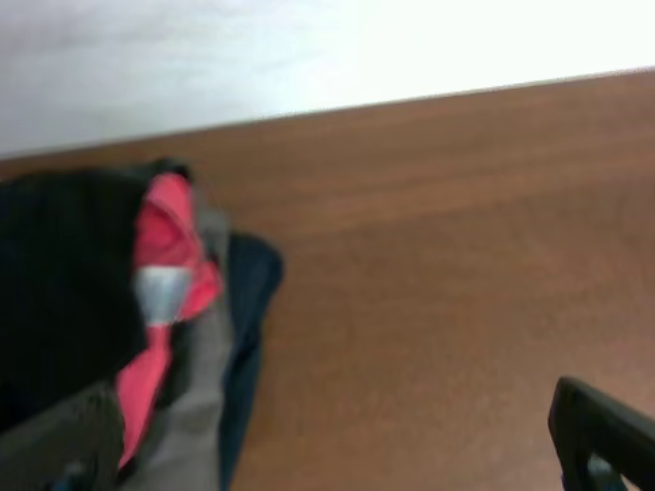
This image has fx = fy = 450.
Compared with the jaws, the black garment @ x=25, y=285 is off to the left.
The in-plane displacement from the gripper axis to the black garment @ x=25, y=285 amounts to 170 mm left and 52 mm down.
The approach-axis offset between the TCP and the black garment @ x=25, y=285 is 133 mm.
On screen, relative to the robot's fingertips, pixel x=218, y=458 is lower.
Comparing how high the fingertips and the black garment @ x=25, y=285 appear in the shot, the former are lower.
